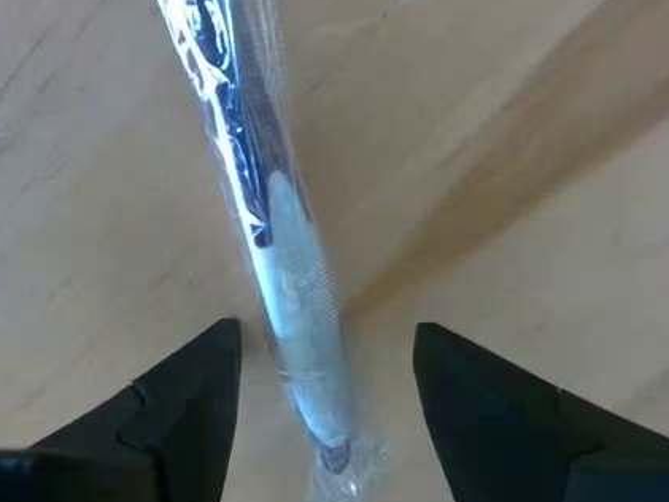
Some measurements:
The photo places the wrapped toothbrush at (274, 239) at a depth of 102 mm.
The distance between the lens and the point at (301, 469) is 130 mm.
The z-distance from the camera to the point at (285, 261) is 104 mm.
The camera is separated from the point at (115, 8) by 83 mm.
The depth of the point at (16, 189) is 90 mm.
